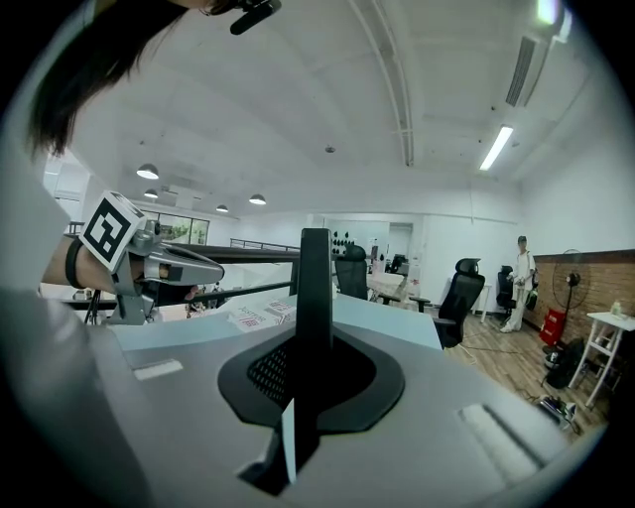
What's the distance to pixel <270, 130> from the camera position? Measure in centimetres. 279.8 centimetres.
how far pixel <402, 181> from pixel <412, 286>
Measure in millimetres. 2656 millimetres.
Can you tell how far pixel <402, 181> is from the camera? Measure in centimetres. 328.0 centimetres.
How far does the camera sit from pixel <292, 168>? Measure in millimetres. 4417 millimetres.
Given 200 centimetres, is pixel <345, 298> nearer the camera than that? Yes.
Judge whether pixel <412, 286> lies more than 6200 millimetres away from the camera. No.
